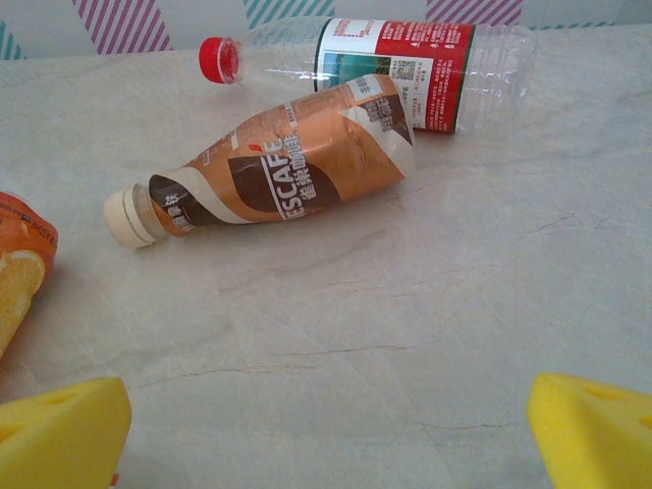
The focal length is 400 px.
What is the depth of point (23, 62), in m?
0.42
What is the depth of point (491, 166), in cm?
24.6
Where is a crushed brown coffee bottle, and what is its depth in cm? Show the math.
Location: (295, 167)
Opposite edges: (109, 226), (408, 120)
Size in the image = √((408 - 109)² + (226 - 120)²) = 317 px
True size ≈ 16.0 cm
Depth = focal length · true size / size in the image = 400 · 16.0 / 317 = 20.2 cm
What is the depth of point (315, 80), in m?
0.26
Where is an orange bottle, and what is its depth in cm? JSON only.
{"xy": [20, 265], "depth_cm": 18.3}
